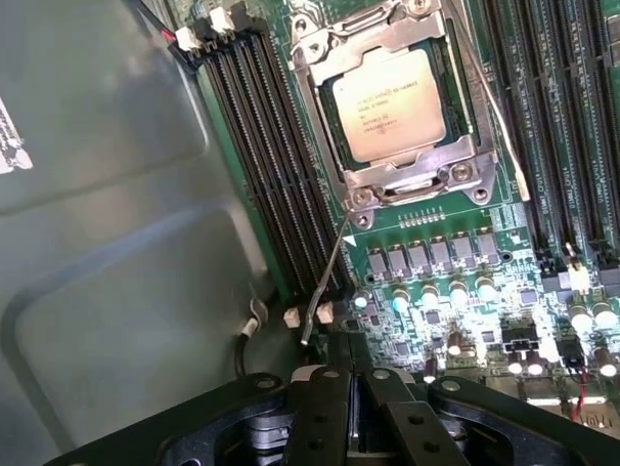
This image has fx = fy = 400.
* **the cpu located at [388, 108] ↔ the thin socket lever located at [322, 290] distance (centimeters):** 10
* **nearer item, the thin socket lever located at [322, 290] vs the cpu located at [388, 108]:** cpu
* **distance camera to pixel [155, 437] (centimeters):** 8
